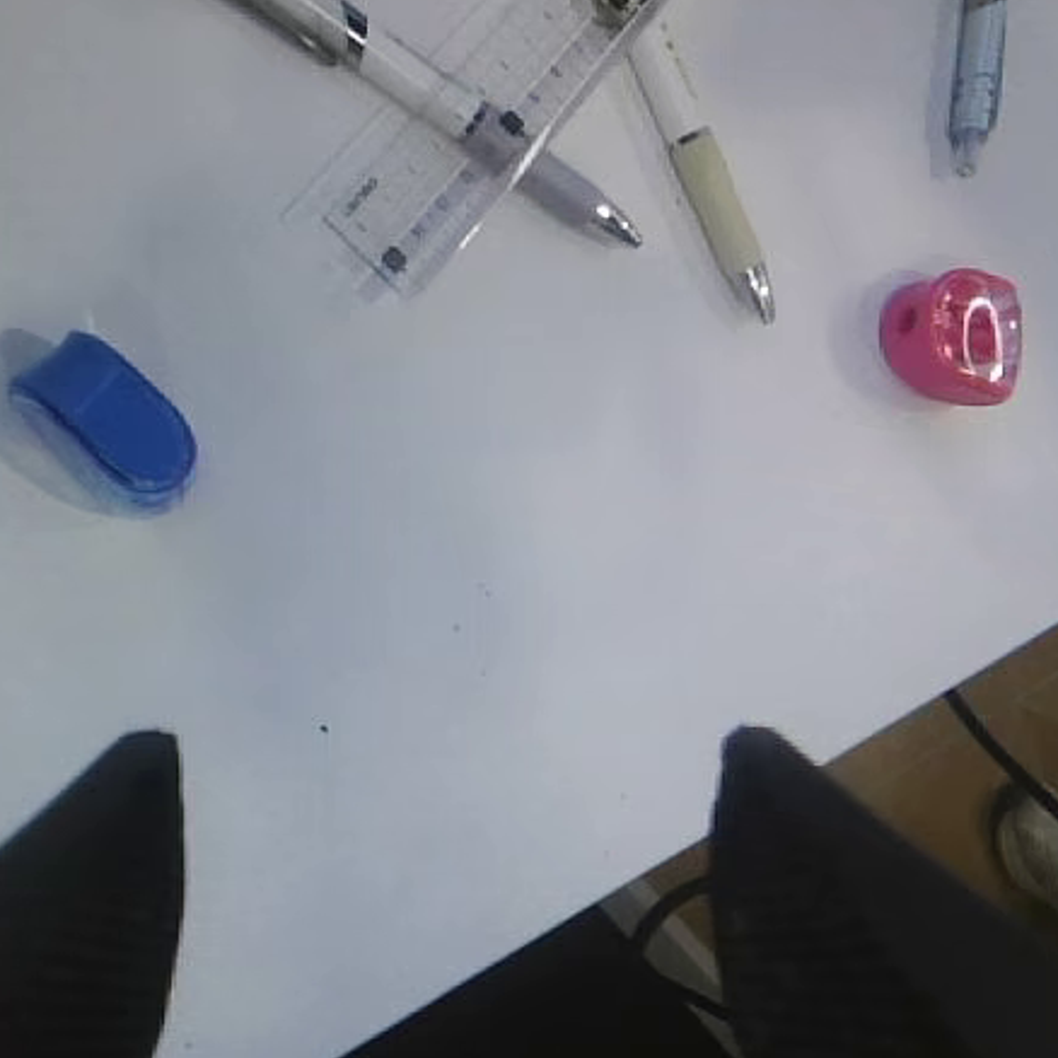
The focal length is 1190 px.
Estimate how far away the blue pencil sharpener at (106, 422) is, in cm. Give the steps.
Real size ≈ 3.8 cm
Edges: (47, 356), (176, 499)
Size in the image = √((176 - 47)² + (499 - 356)²) = 193 px
Depth = focal length · real size / size in the image = 1190 · 3.8 / 193 = 23.4 cm
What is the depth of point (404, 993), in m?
0.277
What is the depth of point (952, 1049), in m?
0.070
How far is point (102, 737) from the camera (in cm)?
25.5
